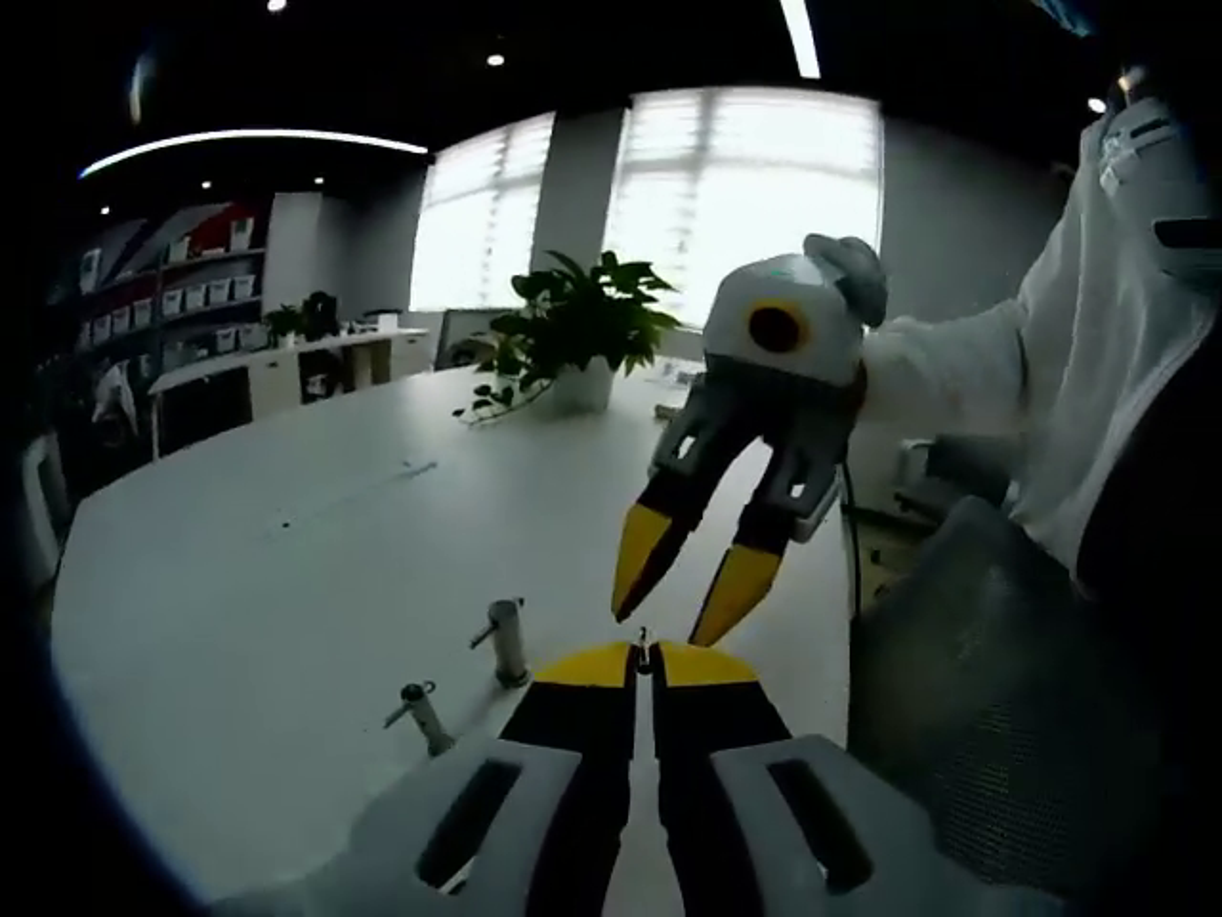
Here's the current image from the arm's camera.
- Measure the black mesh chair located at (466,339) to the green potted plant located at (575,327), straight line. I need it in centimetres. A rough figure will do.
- Estimated: 138 cm.
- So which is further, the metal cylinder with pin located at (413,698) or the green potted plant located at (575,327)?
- I think the green potted plant.
